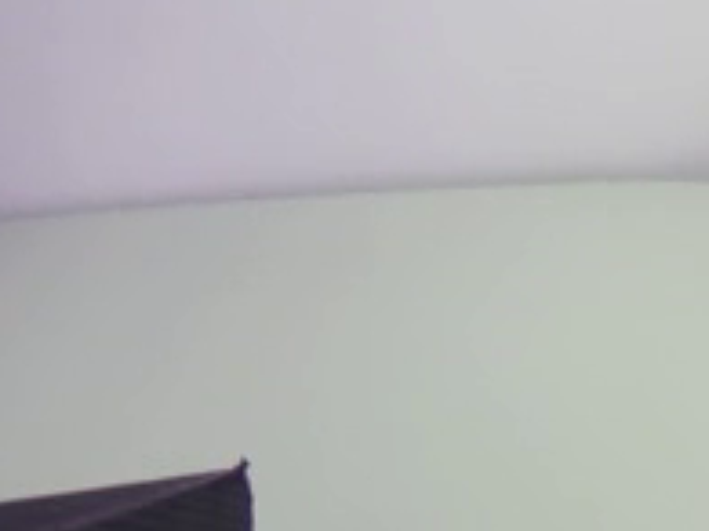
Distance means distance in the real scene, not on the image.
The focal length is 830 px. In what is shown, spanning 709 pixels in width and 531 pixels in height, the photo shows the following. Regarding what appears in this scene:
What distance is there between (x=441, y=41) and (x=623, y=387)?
42.0 centimetres

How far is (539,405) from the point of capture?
51.8 cm

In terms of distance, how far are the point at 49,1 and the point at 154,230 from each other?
27.9 centimetres

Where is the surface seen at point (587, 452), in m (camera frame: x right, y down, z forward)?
(0.136, 0.112, 0.470)

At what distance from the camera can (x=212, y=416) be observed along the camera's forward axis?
0.56 meters

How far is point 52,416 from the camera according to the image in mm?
582

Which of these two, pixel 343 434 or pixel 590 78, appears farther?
pixel 590 78

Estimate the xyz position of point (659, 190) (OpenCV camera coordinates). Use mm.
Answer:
(304, -76, 788)

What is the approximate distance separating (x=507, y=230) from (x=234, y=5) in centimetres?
35.7

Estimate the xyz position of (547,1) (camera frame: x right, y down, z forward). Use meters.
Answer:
(0.180, -0.257, 0.758)

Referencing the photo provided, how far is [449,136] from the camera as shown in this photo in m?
0.84

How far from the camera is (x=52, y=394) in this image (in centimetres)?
60.8

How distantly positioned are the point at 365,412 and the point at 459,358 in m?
0.09

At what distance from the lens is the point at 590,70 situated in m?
0.78

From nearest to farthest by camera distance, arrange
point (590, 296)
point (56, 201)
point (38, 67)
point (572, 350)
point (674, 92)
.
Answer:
1. point (572, 350)
2. point (590, 296)
3. point (674, 92)
4. point (38, 67)
5. point (56, 201)

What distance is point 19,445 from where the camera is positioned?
554mm

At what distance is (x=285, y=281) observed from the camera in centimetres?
71.6

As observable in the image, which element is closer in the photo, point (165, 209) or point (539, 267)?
point (539, 267)

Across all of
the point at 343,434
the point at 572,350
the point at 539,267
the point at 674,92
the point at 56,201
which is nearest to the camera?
the point at 343,434

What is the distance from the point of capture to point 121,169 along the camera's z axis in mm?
919

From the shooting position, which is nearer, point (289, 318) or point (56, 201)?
point (289, 318)

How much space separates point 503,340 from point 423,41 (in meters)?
0.35

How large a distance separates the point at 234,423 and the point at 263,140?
1.332 ft
